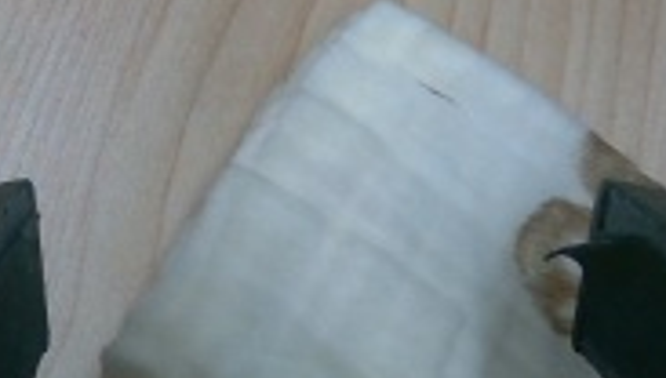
[INFO] the cloth @ (431,336) distance from viewpoint: 12 cm
[INFO] the surface at (605,121) distance from viewpoint: 14 cm
[INFO] the surface at (161,96) distance from viewpoint: 14 cm
